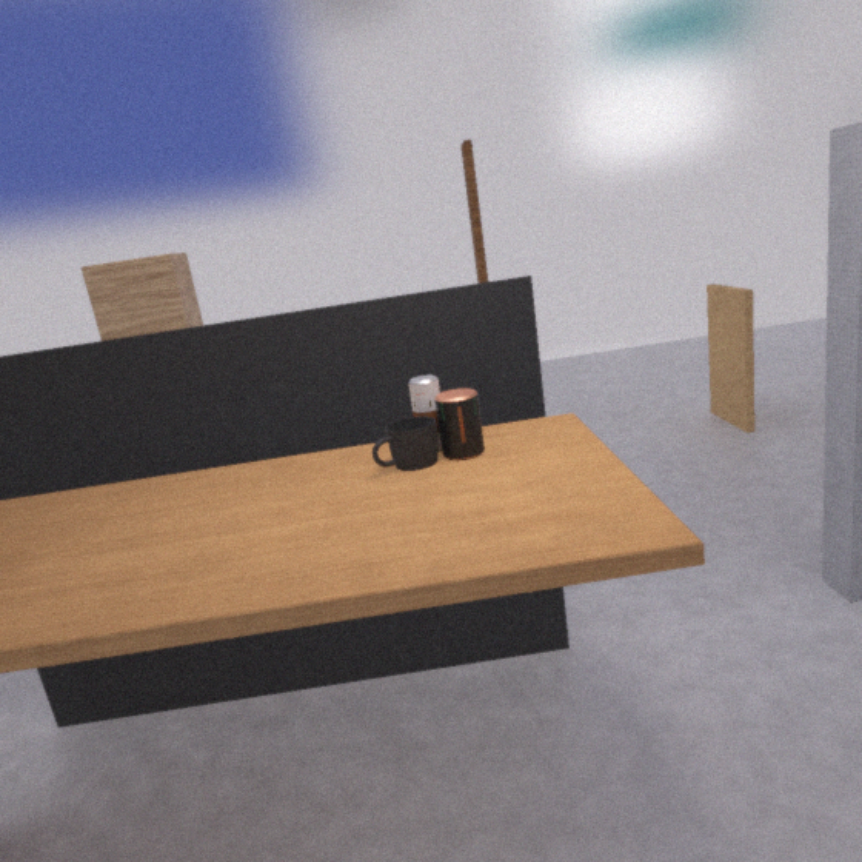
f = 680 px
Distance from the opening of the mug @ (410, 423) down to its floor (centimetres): 6.8 cm
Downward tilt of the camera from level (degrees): 16 degrees
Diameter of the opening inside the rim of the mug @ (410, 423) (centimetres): 8.4 cm
